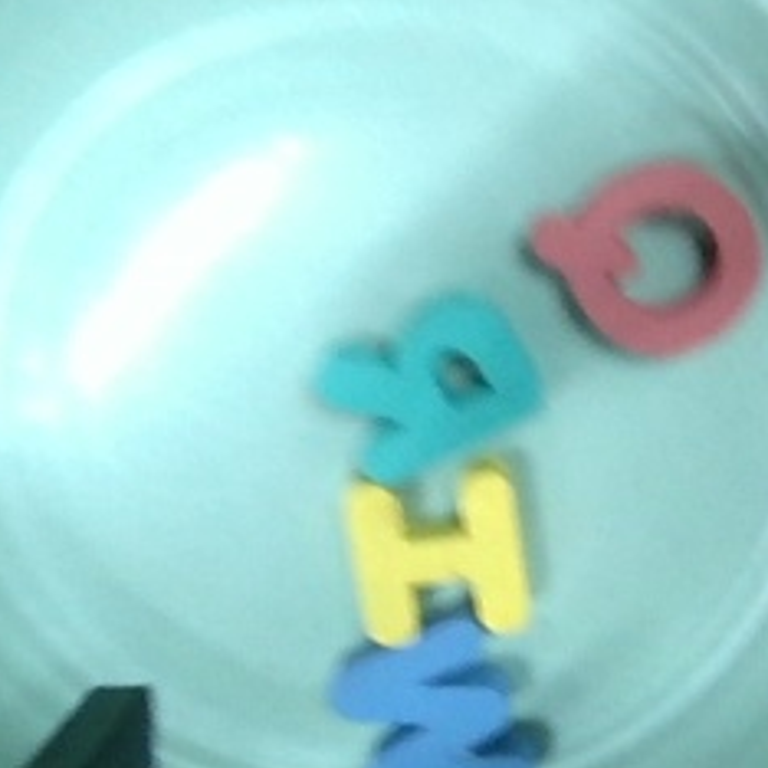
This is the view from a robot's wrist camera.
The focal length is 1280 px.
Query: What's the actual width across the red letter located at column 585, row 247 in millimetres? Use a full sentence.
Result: The span of the red letter located at column 585, row 247 from edge to edge is 32 millimetres.
